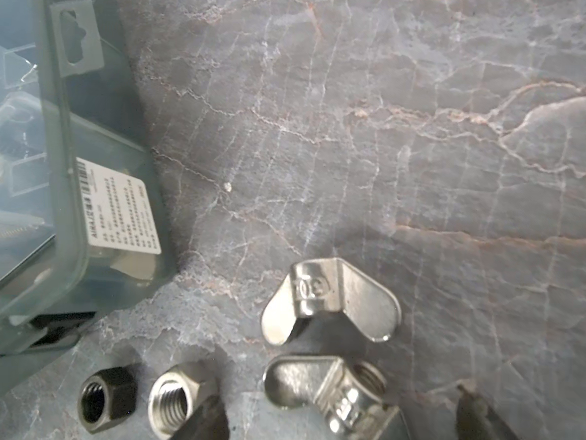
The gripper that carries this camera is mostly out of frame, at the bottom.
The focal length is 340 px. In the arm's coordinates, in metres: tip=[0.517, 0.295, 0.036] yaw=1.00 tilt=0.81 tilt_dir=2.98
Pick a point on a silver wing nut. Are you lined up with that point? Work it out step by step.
Silver wing nut: at (349, 404)
Going straight down, the gripper lands at: (339, 413)
Error right in the image ≈ 0.003 m
Error up in the image ≈ 0.003 m
Image right, in the arm's axes = (cos(yaw), sin(yaw)) = (cos(1.00), sin(1.00)) = (0.540, 0.841)
Image up, in the arm's axes = (-sin(yaw), cos(yaw)) = (-0.841, 0.540)
Move = error right × image right + error up × image up = 0.003 × (0.540, 0.841) + 0.003 × (-0.841, 0.540) = (-0.001, 0.004) m
New position = tip + move = (0.517, 0.295) + (-0.001, 0.004) = (0.516, 0.299) m
Distance to move = √((-0.001)² + 0.004²) = 0.004 m
Lined up (within 0.02 m)? 0.004 < 0.02, so yes
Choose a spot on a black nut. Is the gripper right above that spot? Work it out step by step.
Black nut: at (106, 399)
Going straight down, the gripper lands at: (339, 413)
Error right in the image ≈ -0.104 m
Error up in the image ≈ -0.003 m
Image right, in the arm's axes = (cos(yaw), sin(yaw)) = (cos(1.00), sin(1.00)) = (0.540, 0.841)
Image up, in the arm's axes = (-sin(yaw), cos(yaw)) = (-0.841, 0.540)
Move = error right × image right + error up × image up = -0.104 × (0.540, 0.841) + (-0.003) × (-0.841, 0.540) = (-0.054, -0.089) m
New position = tip + move = (0.517, 0.295) + (-0.054, -0.089) = (0.463, 0.206) m
Distance to move = √((-0.054)² + (-0.089)²) = 0.104 m
Lined up (within 0.02 m)? 0.104 ≥ 0.02, so no
